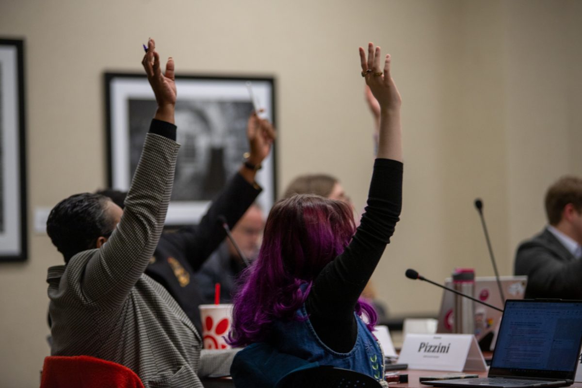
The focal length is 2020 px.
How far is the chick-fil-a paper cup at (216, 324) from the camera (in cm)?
590.5
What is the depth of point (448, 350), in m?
5.852
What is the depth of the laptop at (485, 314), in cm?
628.7
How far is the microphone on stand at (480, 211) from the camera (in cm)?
630.3
